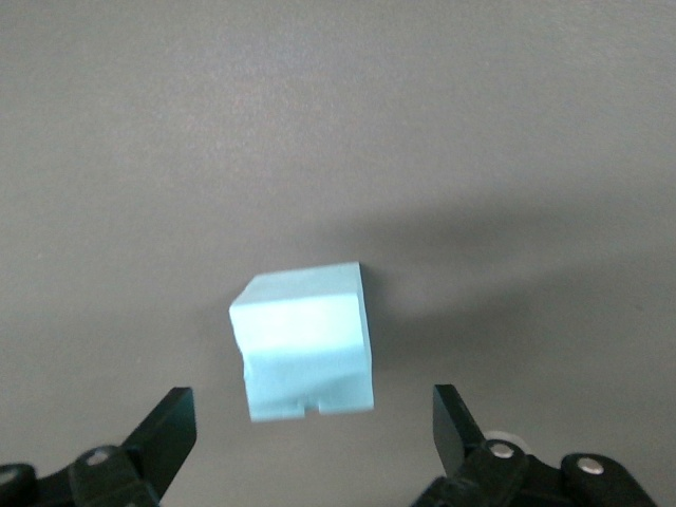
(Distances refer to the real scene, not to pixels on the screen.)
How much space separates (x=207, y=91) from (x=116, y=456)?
0.190 metres

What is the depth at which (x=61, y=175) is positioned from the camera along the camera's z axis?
9.46 inches

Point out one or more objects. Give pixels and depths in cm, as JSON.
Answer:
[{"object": "blue block", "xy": [305, 343], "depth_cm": 19.0}]

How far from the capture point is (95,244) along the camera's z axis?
0.248m

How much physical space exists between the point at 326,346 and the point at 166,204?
0.432 feet

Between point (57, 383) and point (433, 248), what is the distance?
0.259 metres

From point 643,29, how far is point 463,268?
155mm

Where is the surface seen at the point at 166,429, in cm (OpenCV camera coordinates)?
(-5.4, 5.3, 12.7)

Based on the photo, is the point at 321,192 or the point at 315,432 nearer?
the point at 321,192

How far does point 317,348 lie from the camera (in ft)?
0.625

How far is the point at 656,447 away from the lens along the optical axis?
0.851 feet

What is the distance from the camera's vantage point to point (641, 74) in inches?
8.51

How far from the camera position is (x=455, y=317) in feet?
0.812

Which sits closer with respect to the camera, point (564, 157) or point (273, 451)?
point (564, 157)

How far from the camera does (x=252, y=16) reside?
0.716 ft

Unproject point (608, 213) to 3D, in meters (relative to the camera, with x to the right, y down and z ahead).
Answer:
(0.153, -0.025, 0.231)

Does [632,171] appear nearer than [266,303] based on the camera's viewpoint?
No

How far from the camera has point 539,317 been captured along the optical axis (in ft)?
0.804
